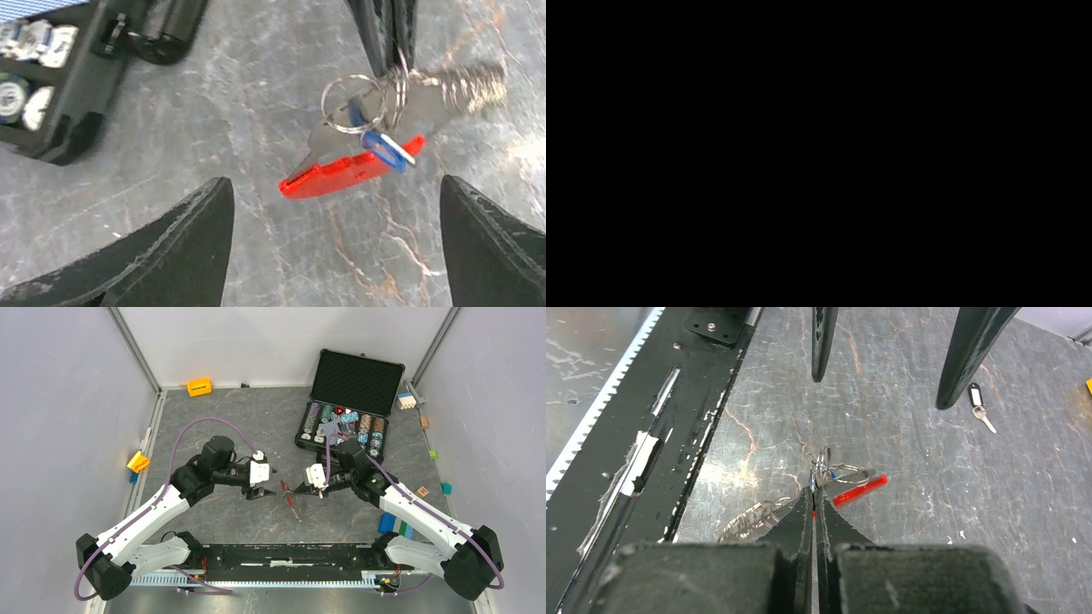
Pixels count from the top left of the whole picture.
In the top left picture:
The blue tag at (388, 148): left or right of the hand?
Right for the blue tag at (388, 148).
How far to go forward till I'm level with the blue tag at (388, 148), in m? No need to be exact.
I'd say 0.03 meters.
